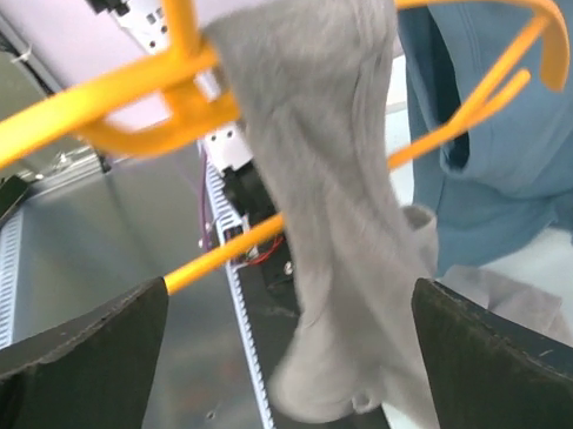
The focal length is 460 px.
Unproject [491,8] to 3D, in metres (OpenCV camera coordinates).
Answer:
(0.123, -0.124, 0.278)

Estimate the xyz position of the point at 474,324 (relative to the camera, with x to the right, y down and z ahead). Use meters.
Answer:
(0.042, 0.024, 0.100)

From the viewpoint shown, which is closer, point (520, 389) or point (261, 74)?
point (520, 389)

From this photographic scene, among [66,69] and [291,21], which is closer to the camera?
[291,21]

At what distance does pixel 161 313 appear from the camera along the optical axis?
14.6 cm

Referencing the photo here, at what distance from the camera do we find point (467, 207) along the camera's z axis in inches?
20.05

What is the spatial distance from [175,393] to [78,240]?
0.334 m

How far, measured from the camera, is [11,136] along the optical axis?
9.6cm

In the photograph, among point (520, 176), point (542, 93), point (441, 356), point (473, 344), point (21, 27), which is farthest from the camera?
point (21, 27)

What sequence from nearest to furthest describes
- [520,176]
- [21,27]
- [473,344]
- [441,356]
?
[473,344], [441,356], [520,176], [21,27]

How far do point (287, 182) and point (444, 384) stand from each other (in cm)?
7.2

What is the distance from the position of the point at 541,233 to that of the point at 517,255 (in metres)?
0.042

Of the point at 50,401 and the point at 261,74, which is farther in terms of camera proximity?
the point at 261,74

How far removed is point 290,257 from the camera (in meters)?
0.603

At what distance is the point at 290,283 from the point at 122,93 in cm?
49.9

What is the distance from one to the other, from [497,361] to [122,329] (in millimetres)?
85

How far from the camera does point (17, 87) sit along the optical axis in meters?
0.730

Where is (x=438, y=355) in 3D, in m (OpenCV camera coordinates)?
(0.041, 0.038, 0.122)

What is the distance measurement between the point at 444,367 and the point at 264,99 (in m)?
0.084

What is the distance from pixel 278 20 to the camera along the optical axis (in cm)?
11.3

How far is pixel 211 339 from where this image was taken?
0.574 metres

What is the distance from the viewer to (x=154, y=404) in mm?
545

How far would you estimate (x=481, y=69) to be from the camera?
0.306 meters
